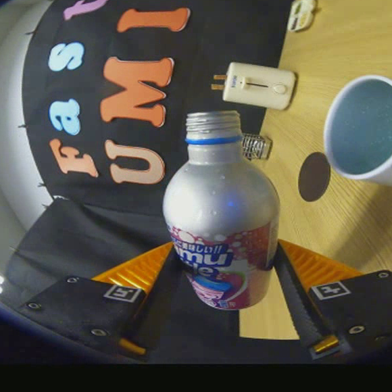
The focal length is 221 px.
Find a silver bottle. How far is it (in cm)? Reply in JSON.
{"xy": [221, 212], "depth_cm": 9.9}
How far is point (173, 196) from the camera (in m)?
0.109
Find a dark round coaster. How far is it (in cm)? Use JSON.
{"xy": [314, 176], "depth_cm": 35.3}
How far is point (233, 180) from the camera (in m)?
0.105
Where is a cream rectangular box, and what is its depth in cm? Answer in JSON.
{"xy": [260, 85], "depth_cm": 46.9}
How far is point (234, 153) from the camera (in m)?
0.109
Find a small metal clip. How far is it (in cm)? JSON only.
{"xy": [257, 146], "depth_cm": 64.2}
